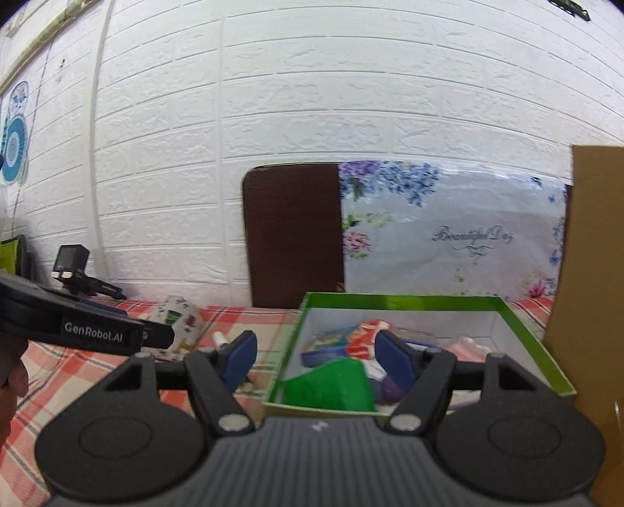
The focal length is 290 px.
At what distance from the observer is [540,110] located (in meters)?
0.39

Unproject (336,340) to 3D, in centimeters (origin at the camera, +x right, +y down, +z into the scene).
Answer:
(1.9, 8.2, 33.0)

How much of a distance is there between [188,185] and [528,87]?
0.69m

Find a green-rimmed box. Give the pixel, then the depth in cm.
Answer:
(397,302), 36.6 cm

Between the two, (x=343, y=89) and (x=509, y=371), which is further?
(x=343, y=89)

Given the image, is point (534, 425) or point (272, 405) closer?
point (534, 425)

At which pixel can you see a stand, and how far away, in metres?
[74, 268], 0.396 metres

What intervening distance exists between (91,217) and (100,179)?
8.5 centimetres

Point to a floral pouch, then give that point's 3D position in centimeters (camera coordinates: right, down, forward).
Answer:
(177, 319), at (-20.2, 7.1, 37.0)

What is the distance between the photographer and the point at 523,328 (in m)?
0.27

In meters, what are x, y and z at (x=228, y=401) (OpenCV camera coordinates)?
(-0.022, 0.033, 0.064)

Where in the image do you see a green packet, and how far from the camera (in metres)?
[332,384], 0.219 metres

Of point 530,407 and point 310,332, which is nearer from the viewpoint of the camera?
point 530,407

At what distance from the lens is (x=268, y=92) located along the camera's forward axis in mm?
416

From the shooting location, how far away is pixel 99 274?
52.1 centimetres

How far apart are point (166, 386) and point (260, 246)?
0.41 metres

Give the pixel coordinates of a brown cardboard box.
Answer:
[588,312]

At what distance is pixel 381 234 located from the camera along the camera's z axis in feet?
1.50

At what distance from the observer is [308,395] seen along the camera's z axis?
0.22m

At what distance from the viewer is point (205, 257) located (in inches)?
19.98

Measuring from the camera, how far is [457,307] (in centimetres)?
35.6

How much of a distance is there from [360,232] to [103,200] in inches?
20.89
